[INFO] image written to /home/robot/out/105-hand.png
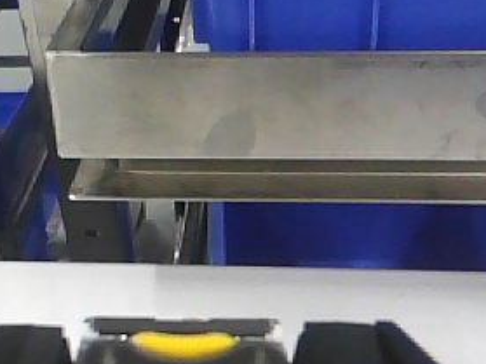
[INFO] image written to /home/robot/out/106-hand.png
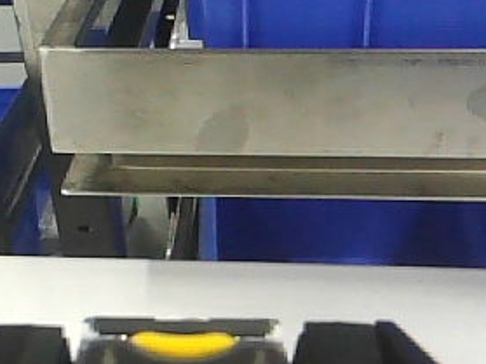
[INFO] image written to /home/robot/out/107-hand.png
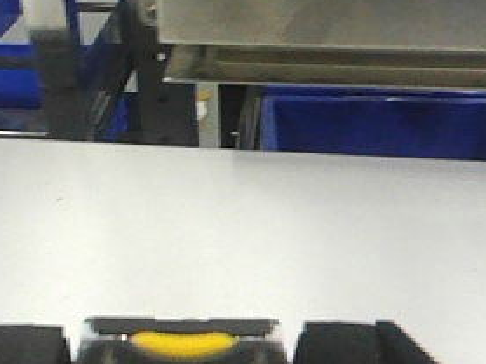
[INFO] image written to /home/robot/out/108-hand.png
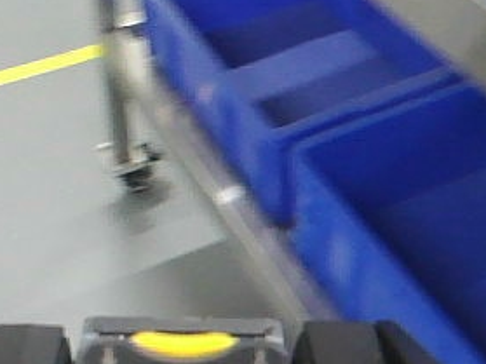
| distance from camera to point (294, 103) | 1245 mm |
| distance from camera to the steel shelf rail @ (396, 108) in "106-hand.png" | 487 mm |
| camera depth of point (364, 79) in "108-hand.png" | 1277 mm |
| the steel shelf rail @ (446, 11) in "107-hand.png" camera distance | 570 mm |
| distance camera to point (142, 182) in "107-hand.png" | 653 mm |
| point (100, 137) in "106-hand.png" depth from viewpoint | 505 mm |
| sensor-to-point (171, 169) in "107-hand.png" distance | 664 mm |
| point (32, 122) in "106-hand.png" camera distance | 825 mm |
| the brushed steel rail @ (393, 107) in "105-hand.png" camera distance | 484 mm |
